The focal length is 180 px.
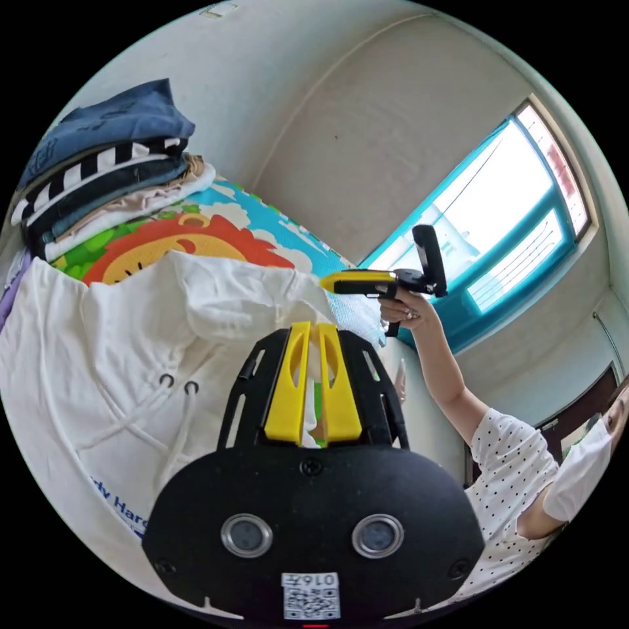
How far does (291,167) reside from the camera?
107.0cm

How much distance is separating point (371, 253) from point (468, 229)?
2.955ft

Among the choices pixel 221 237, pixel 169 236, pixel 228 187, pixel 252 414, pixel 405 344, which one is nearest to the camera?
pixel 252 414

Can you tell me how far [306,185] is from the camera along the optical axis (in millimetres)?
1148

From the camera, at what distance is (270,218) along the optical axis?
18.98 inches

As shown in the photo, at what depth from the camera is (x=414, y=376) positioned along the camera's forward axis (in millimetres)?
1699

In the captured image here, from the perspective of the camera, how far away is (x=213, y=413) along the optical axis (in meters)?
0.173

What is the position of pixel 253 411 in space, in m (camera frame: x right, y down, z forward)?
(-0.025, 0.036, 0.066)

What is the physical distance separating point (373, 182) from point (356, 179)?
4.52 inches

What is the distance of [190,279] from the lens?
21.7 centimetres

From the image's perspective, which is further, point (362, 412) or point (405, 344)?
point (405, 344)

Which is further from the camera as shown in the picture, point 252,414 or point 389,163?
point 389,163

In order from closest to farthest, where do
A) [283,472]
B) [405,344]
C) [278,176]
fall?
[283,472], [278,176], [405,344]

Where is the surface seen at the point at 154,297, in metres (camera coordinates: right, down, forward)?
(-0.223, -0.033, 0.194)

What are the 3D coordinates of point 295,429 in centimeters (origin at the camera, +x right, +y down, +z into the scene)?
(-0.8, 4.0, 6.1)

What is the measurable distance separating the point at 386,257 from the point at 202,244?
4.749 feet

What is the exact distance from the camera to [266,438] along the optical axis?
0.060m

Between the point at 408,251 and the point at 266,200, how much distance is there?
4.058ft

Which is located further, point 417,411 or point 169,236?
point 417,411

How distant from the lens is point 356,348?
0.320ft

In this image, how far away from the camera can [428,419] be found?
1444 mm

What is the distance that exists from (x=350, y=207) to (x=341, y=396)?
4.690 ft

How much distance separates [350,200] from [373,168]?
289mm
